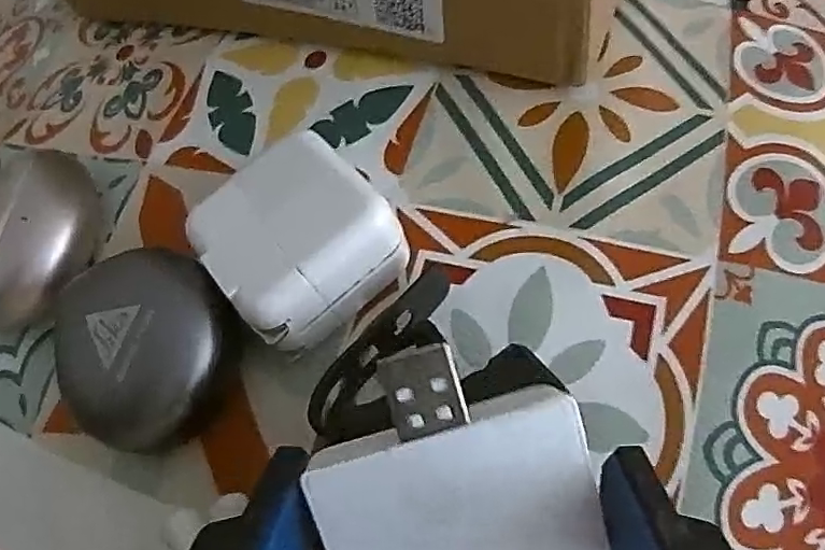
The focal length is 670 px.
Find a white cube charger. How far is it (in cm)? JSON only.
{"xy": [296, 238], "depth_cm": 15.5}
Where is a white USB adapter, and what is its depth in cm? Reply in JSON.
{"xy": [463, 525], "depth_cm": 10.9}
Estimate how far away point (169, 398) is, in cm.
14.8
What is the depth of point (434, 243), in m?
0.183
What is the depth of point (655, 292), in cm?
16.9
